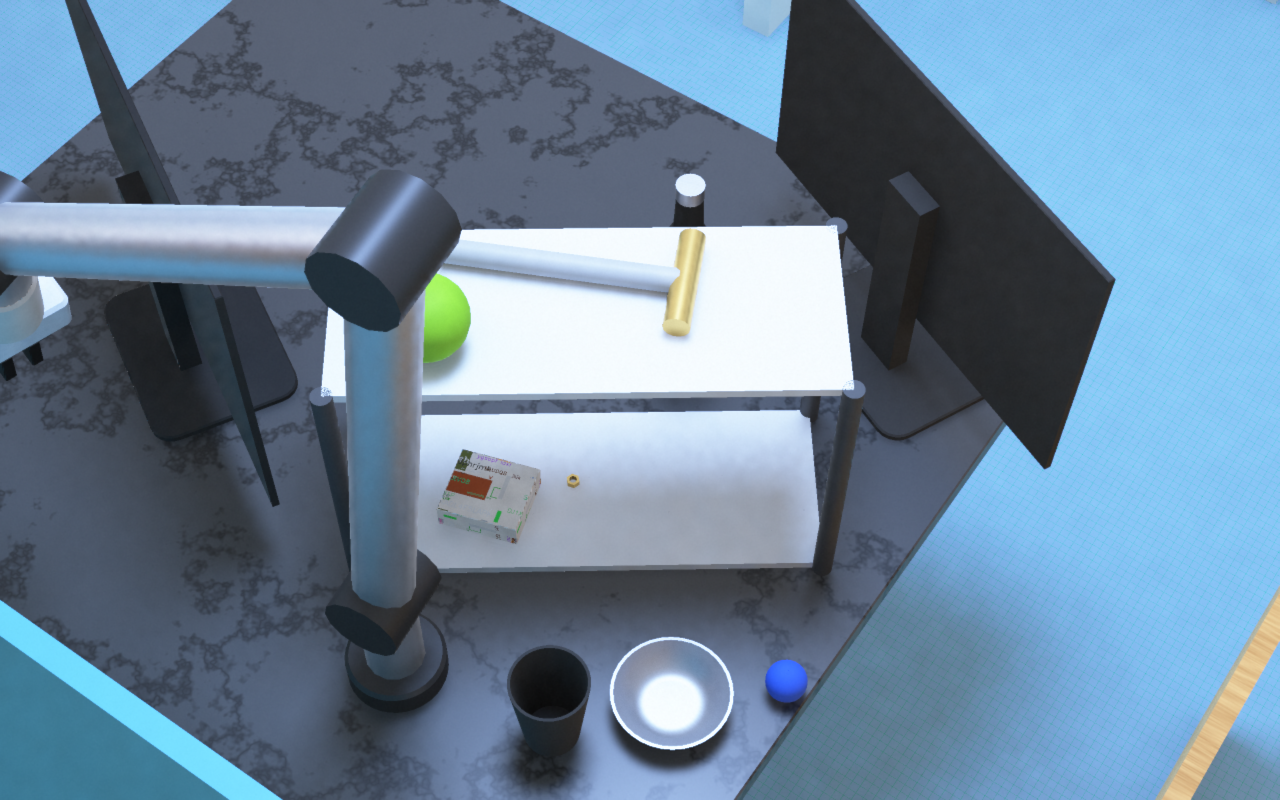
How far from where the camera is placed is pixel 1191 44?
349.5cm

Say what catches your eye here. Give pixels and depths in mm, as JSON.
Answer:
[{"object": "bowl", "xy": [671, 693], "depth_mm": 1935}, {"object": "cup", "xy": [549, 696], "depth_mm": 1913}]

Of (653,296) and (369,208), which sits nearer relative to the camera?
(369,208)

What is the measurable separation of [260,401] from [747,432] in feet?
1.778

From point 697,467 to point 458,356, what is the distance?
0.405 m

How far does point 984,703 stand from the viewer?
107.81 inches

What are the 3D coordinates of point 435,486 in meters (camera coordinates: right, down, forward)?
(-0.221, 0.093, 2.065)

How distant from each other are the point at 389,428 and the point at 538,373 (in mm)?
281

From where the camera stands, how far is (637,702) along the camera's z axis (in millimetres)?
1928

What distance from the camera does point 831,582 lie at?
2.015 metres

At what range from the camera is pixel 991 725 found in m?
2.719

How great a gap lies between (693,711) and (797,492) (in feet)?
0.924

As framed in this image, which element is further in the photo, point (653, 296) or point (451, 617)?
point (451, 617)

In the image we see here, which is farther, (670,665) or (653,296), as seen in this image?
(670,665)

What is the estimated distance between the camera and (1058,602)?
2.833 metres

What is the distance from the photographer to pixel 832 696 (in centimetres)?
274.2

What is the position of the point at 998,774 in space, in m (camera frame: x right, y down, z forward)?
(0.502, 0.524, 2.676)

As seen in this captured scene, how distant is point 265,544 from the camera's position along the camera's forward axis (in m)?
2.033
